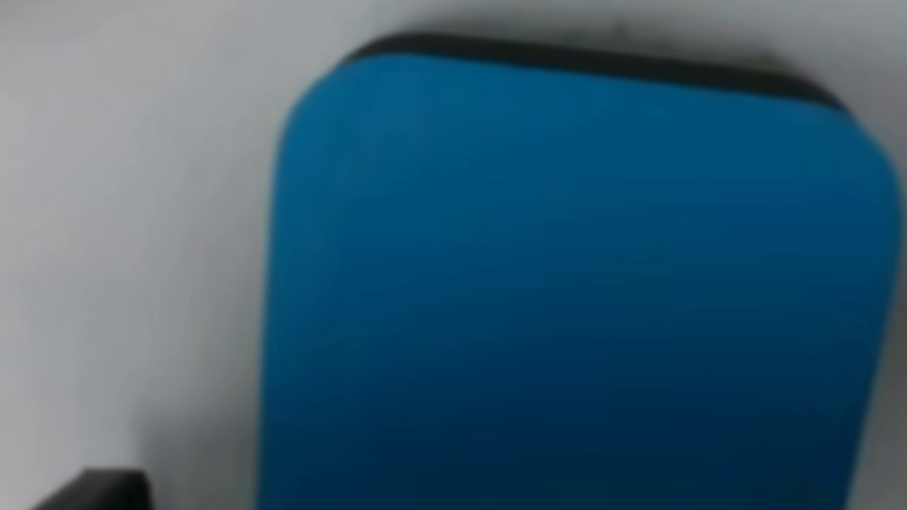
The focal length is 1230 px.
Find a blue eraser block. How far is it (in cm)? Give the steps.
Position in the image: (563, 369)
Edges: (263, 359), (869, 392)
Apparent span = sqrt((869 - 263)^2 + (392 - 359)^2) = 607 px
Actual span ≈ 5.7 cm
Depth = focal length * actual span / apparent span = 1230 * 5.7 / 607 = 11.6 cm
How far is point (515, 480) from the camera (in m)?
0.120
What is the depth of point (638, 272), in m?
0.113
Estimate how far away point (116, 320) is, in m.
0.133
